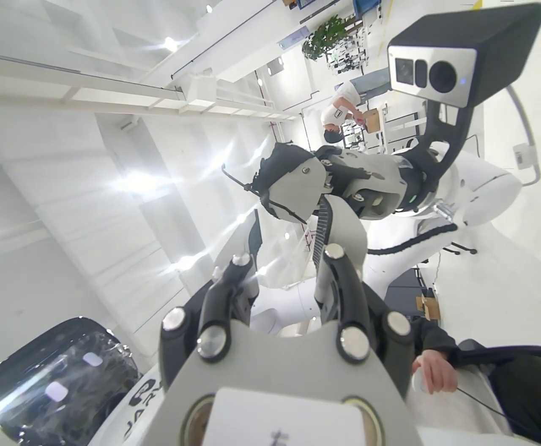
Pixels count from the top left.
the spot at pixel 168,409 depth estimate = 47 millimetres
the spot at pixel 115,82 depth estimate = 3616 millimetres
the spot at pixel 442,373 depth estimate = 555 millimetres
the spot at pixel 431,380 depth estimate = 555 millimetres
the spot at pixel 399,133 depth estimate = 2647 millimetres
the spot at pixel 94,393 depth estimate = 337 millimetres
